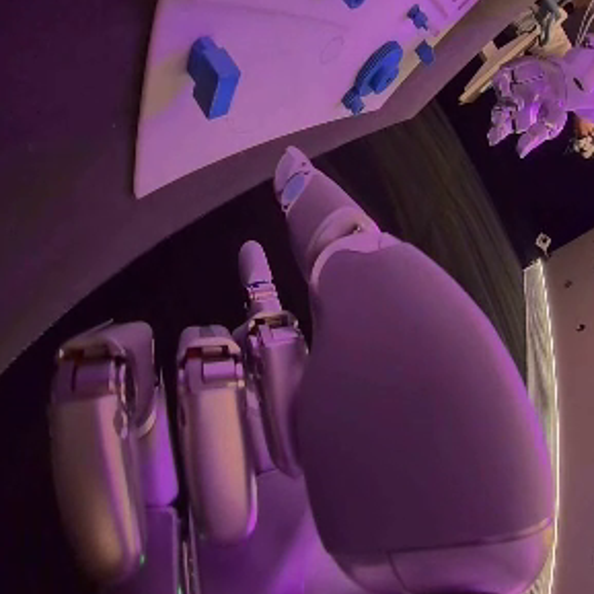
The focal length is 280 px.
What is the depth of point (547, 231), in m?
2.309
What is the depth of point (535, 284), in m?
2.235
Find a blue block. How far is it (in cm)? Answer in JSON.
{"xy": [212, 68], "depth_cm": 9.3}
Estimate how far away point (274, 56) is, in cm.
14.3
